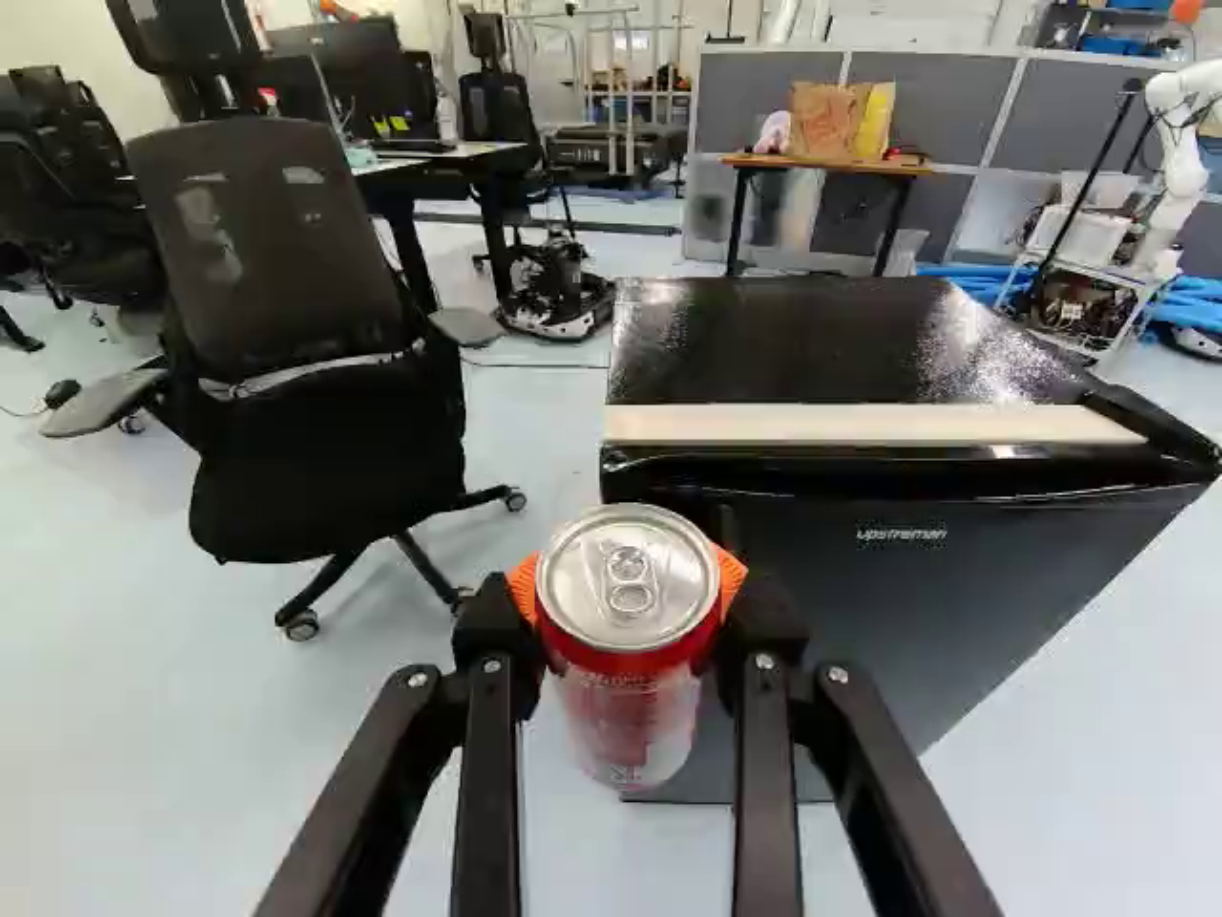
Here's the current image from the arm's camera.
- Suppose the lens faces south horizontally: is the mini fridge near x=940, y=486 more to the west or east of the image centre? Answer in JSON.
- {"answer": "west"}
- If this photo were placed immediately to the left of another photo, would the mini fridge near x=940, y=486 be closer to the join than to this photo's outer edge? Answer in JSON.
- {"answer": "yes"}
